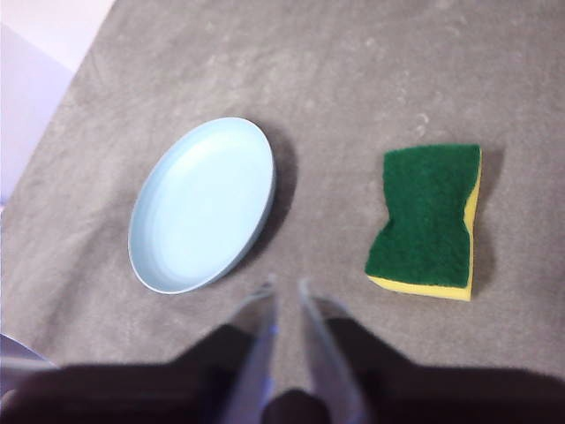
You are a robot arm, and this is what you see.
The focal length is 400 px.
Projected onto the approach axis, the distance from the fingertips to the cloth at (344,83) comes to 0.30 m.
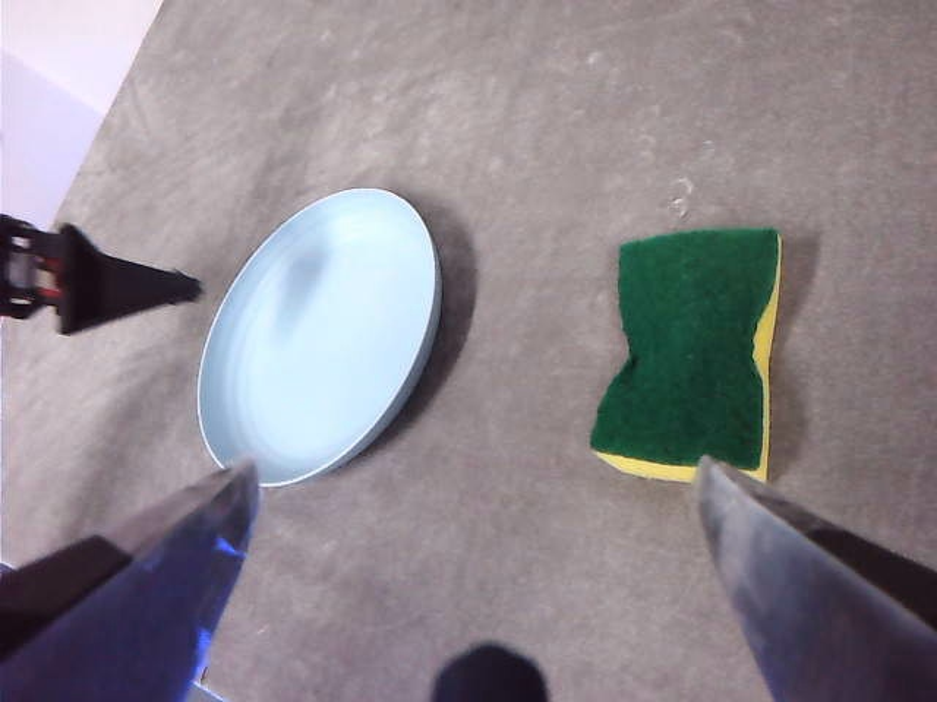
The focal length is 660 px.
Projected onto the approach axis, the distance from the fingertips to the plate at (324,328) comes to 0.30 m.
